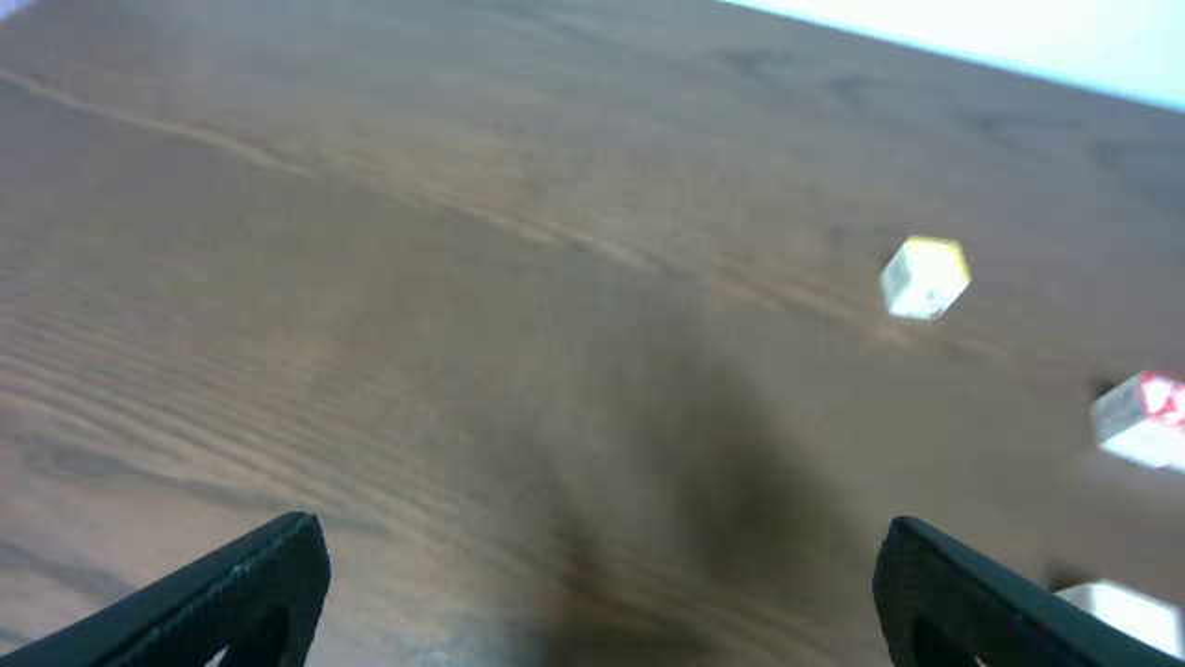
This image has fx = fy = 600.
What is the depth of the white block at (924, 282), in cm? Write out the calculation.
Physical size ≈ 4.5 cm
Opposite edges: (920, 317), (930, 238)
Size in the image = √((930 − 920)² + (317 − 238)²) = 80 px
Distance = focal length × physical size / size in the image = 600 × 4.5 / 80 = 33.8 cm
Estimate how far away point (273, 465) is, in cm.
26.1
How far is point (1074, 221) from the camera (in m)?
0.409
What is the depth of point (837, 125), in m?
0.449
